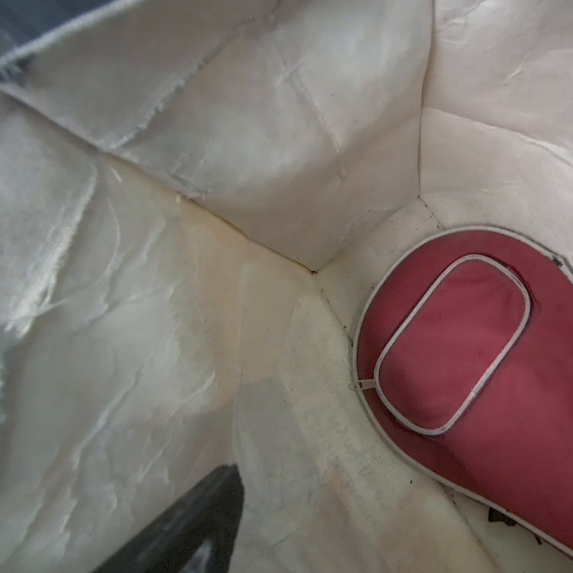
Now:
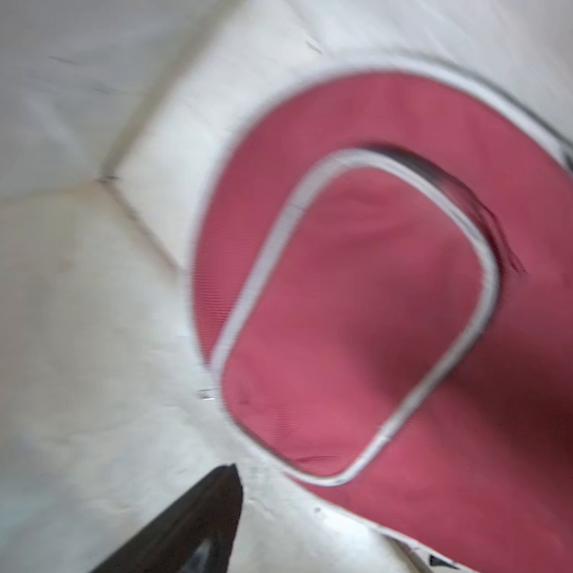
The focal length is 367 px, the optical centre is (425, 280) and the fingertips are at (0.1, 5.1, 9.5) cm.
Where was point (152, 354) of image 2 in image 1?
[326, 362]
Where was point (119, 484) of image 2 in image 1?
[311, 424]
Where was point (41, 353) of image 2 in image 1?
[287, 341]
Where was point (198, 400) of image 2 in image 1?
[349, 393]
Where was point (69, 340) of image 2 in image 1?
[296, 340]
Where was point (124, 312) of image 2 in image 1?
[316, 336]
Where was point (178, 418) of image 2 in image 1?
[337, 401]
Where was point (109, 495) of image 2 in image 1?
[308, 429]
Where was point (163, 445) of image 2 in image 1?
[330, 413]
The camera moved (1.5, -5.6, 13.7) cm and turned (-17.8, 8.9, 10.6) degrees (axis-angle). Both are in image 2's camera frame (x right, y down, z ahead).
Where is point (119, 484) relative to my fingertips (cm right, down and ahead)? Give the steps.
In image 1: (311, 424)
Lens distortion: small
Without the rotation = (311, 424) rotated by (17.8, -8.9, -10.6) degrees = (275, 331)
Parallax in x = 275 - 119 = 156 px
Pixels from centre = 275 - 425 = -150 px
Depth = (focal length * move right - pixels from centre * move ahead) / parallax = (367 * 1.5 - (-150) * 13.7) / 156 = (550.5 - (-2055)) / 156 = 2605.5 / 156 = 16.7 cm
Right of the camera ≈ -14.0 cm
Down from the camera ≈ 8.7 cm
From the fingertips = (right, down, depth) - fingertips = (-14.0, 8.7, 16.7) - (0.1, 5.1, 9.5) = (-14.1, 3.6, 7.2) cm
Would the fingertips close on that exact spot? no
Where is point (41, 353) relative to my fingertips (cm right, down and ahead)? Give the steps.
In image 1: (287, 341)
Lens distortion: small
Without the rotation = (287, 341) rotated by (17.8, -8.9, -10.6) degrees = (224, 258)
Parallax in x = 224 - 41 = 183 px
Pixels from centre = 224 - 425 = -201 px
Depth = (focal length * move right - pixels from centre * move ahead) / parallax = (367 * 1.5 - (-201) * 13.7) / 183 = (550.5 - (-2753.7)) / 183 = 3304.2 / 183 = 18.1 cm
Right of the camera ≈ -19.0 cm
Down from the camera ≈ 3.3 cm
From the fingertips = (right, down, depth) - fingertips = (-19.0, 3.3, 18.1) - (0.1, 5.1, 9.5) = (-19.1, -1.8, 8.6) cm
Would the fingertips close on that exact spot? no
